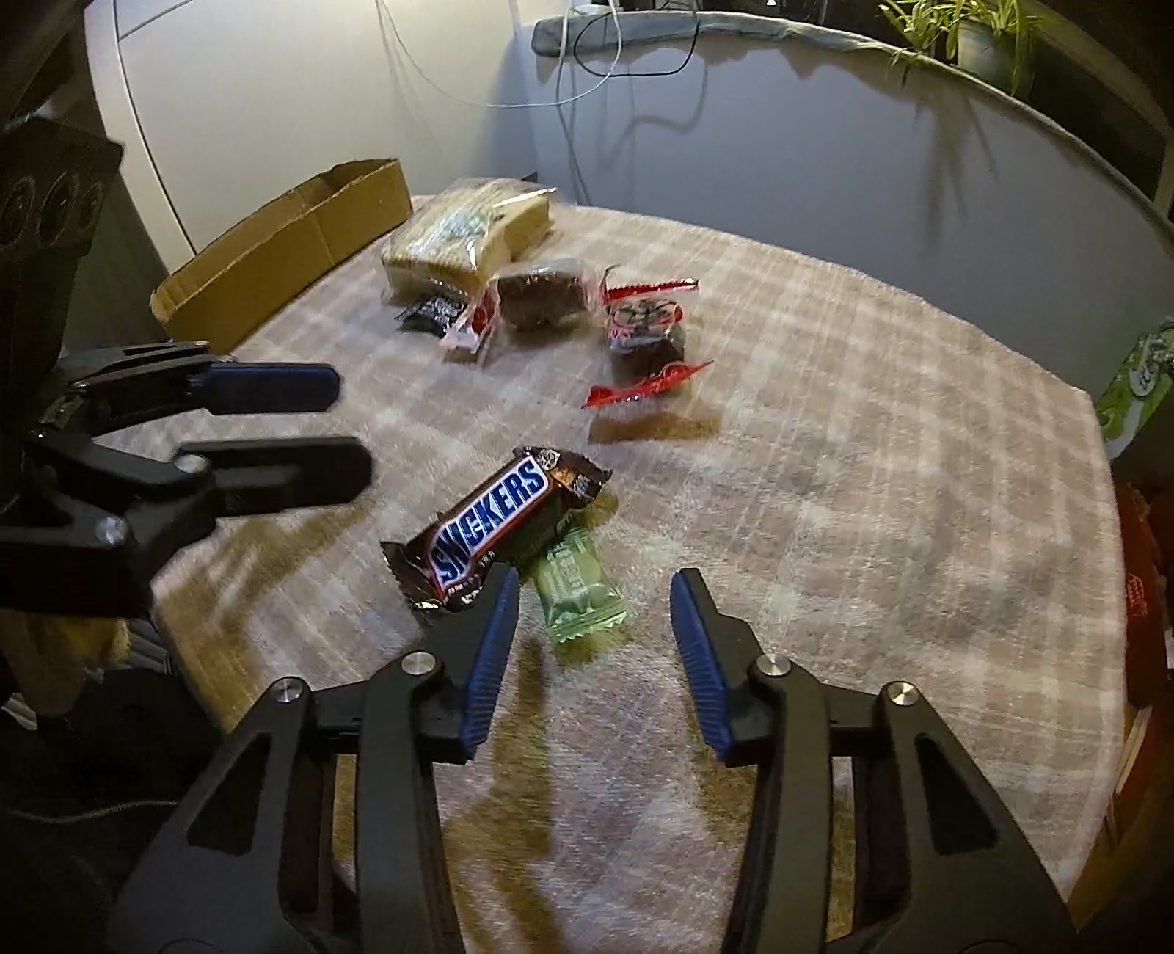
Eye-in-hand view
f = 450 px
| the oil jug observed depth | Not visible. |
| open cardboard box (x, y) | (x=293, y=243) |
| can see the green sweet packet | Yes. |
